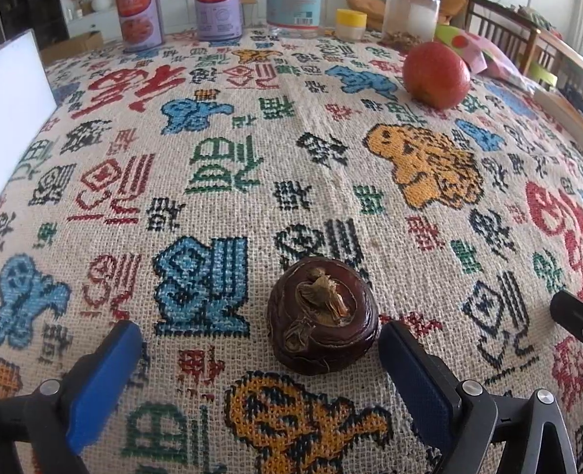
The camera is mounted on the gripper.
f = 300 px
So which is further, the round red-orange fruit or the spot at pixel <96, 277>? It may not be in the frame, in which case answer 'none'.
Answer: The round red-orange fruit
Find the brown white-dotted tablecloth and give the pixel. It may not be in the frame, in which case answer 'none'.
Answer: none
